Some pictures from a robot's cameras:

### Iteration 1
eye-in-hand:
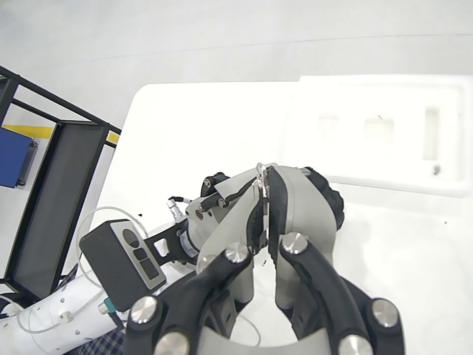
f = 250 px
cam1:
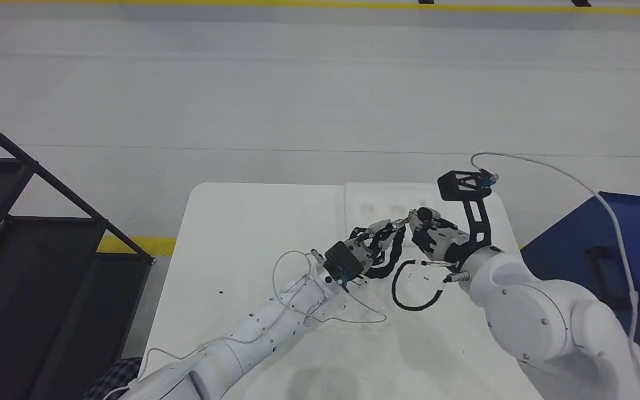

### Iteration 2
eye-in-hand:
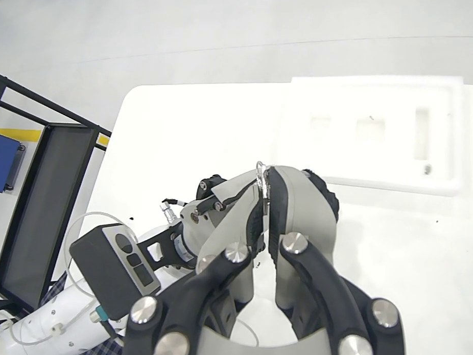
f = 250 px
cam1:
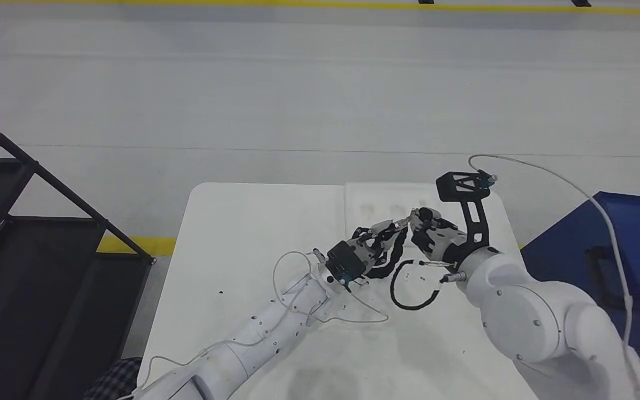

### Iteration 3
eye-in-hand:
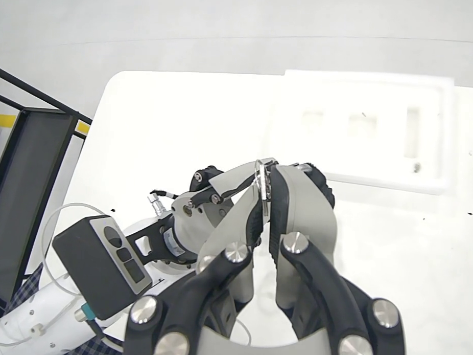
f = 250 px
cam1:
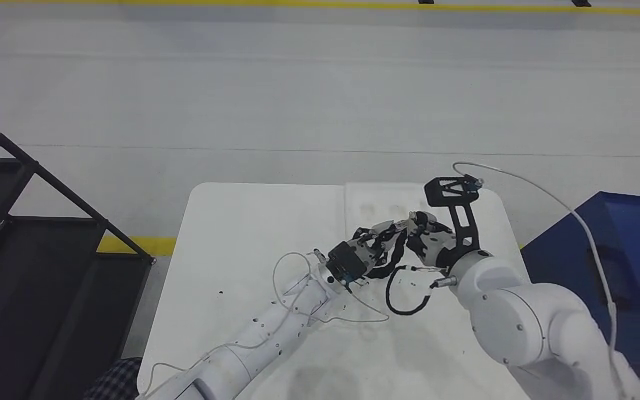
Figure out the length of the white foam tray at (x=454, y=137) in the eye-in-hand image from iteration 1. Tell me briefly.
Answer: Looks like 319 millimeters.
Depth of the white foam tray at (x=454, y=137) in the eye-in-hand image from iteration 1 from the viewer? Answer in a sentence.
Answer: The white foam tray at (x=454, y=137) in the eye-in-hand image from iteration 1 sits about 390 millimeters away.
